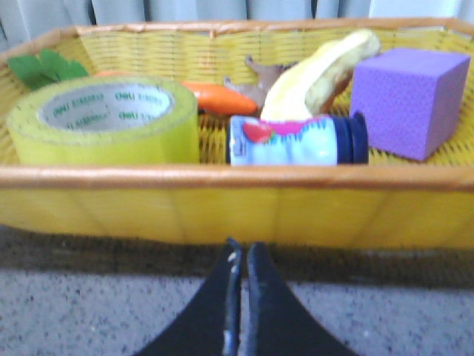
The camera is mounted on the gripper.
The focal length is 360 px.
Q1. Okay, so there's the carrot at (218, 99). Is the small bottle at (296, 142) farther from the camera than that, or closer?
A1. closer

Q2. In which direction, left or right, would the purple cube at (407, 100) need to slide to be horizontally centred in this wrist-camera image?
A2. left

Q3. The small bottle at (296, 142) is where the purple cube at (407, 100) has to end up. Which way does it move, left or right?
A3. left

